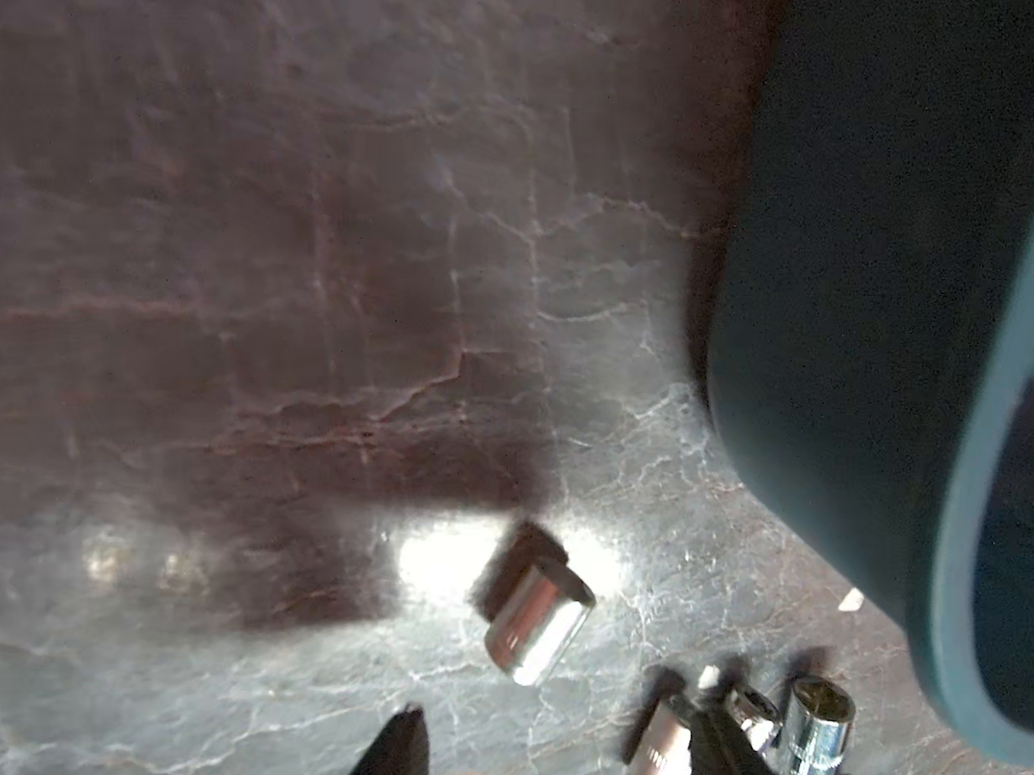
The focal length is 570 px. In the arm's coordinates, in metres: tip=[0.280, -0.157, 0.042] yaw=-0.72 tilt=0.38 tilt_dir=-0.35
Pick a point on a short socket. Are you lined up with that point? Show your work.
Short socket: at (545, 612)
Spot straight below the gripper: (526, 664)
Error right in the image ~ 0.004 m
Error up in the image ~ 0.010 m
Image right, in the arm's axes = (cos(yaw), sin(yaw)) = (cos(-0.72), sin(-0.72)) = (0.752, -0.659)
Image up, in the arm's axes = (-sin(yaw), cos(yaw)) = (0.659, 0.752)
Move = error right * image right + error up * image up = 0.004 * (0.752, -0.659) + 0.010 * (0.659, 0.752) = (0.010, 0.005) m
Target = tip + move = (0.280, -0.157) + (0.010, 0.005) = (0.290, -0.152) m
Distance to move = sqrt(0.010**2 + 0.005**2) = 0.011 m
Lined up (within 0.02 m)? 0.011 < 0.02, so yes
